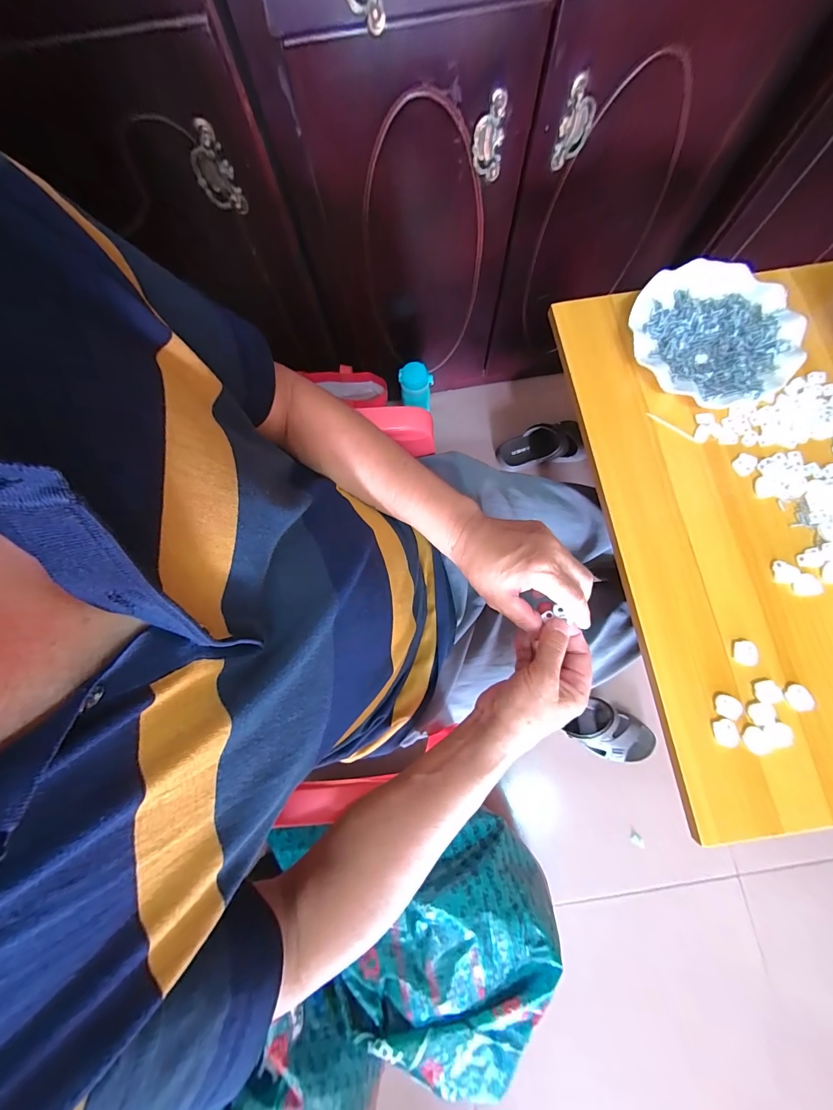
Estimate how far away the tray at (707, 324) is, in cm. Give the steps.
Endpoints: (628, 327), (806, 327)
True size ≈ 20.6 cm
Size in the image = 806 - 628 = 178 px
Focal length ≈ 370 px
Distance from the camera = focal length × true size / size in the image = 370 × 20.6 / 178 = 42.8 cm
